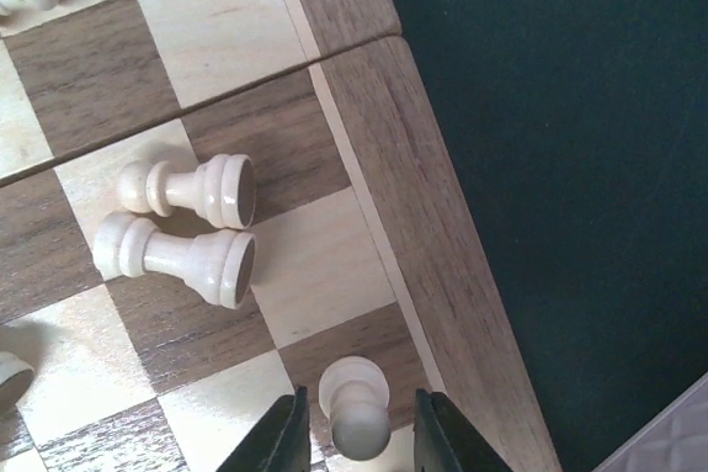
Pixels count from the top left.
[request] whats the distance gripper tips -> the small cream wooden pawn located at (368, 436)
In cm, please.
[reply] About 1.4 cm.
